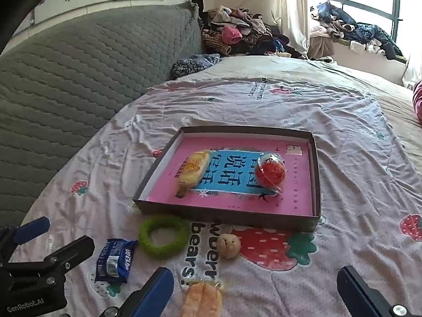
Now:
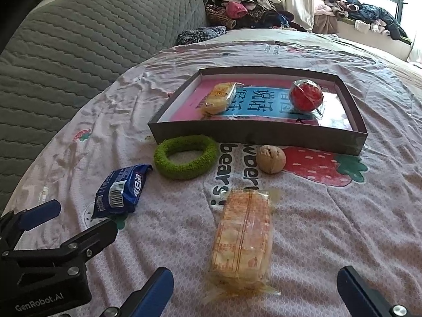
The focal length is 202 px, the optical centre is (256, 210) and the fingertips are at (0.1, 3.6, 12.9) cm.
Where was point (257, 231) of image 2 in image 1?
[206, 316]
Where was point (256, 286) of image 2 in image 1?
out of view
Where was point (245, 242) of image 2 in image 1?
out of view
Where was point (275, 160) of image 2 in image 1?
[229, 250]
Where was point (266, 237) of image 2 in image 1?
out of view
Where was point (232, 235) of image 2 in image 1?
out of view
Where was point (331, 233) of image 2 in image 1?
[266, 314]
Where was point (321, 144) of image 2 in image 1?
[278, 224]
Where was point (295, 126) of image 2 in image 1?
[251, 214]
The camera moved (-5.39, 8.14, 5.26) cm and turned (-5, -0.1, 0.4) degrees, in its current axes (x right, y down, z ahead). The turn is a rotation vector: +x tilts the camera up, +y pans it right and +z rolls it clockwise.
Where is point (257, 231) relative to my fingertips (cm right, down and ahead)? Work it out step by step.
Same point in image 1: (206, 316)
Lens distortion: too large to triangulate
Estimated depth ≈ 14.6 cm
Right of the camera = (x - centre x) × depth / focal length = (257 - 256) × 14.6 / 202 = 0.1 cm
Down from the camera = (y - centre y) × depth / focal length = (231 - 210) × 14.6 / 202 = 1.5 cm
From the fingertips = (right, down, depth) - fingertips = (0.1, 1.5, 14.6) - (0.1, 3.6, 12.9) = (0.0, -2.1, 1.7) cm
Would the fingertips close on that exact spot? no
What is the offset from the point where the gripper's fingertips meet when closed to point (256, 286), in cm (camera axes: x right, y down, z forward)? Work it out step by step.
Same point in image 1: out of view, so can't triangulate
Estimated depth ≈ 13.3 cm
Right of the camera ≈ 0.0 cm
Down from the camera ≈ 5.3 cm
From the fingertips = (right, down, depth) - fingertips = (0.0, 5.3, 13.3) - (0.1, 3.6, 12.9) = (-0.1, 1.7, 0.4) cm
Would the fingertips close on that exact spot? maybe
